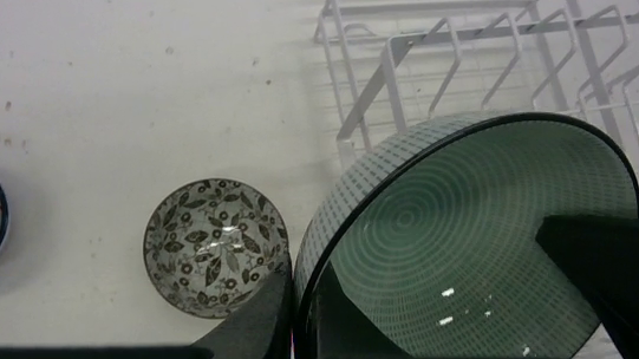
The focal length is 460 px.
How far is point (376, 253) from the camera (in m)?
0.167
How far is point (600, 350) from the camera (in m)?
0.438
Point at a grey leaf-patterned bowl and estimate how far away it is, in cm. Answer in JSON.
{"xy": [215, 240], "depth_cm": 43.0}
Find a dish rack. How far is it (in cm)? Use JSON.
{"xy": [475, 36], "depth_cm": 29.2}
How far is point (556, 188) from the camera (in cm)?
15.1
